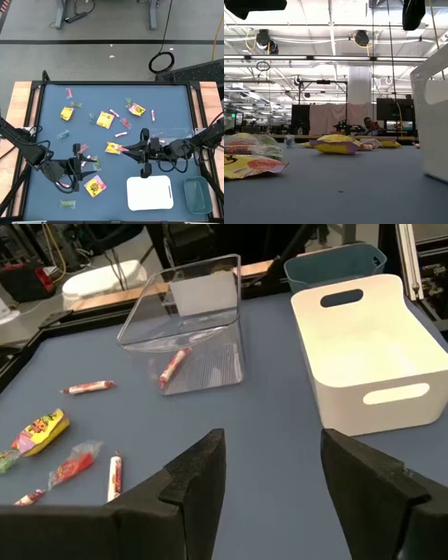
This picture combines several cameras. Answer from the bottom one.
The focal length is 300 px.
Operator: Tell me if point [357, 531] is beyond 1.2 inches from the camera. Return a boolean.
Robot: True
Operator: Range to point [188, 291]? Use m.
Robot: 0.545
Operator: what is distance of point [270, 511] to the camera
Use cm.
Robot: 27.6
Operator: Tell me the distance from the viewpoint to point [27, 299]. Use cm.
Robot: 372.2
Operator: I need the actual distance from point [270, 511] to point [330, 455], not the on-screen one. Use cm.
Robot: 20.5
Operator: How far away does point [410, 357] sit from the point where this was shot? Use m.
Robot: 0.344
